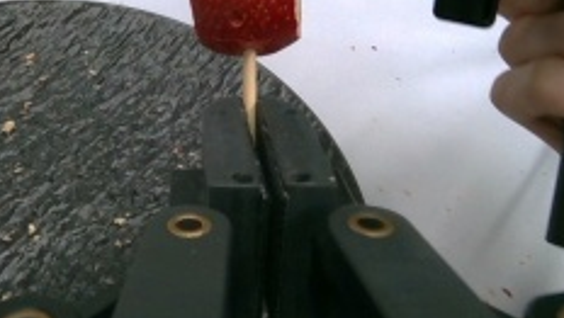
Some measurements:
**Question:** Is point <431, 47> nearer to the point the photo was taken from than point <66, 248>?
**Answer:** nope

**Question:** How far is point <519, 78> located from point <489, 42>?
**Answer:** 237 mm

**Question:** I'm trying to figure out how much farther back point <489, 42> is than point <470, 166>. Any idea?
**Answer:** 91 mm

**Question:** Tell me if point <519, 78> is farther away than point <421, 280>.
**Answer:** yep

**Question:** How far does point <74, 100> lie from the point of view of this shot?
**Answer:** 206 mm

